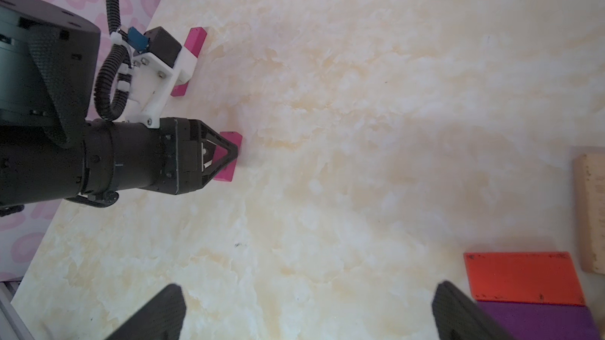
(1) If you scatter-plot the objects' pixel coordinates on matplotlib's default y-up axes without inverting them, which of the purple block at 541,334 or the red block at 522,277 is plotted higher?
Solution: the purple block
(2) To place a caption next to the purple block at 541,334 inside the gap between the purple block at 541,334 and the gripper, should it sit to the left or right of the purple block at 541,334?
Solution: left
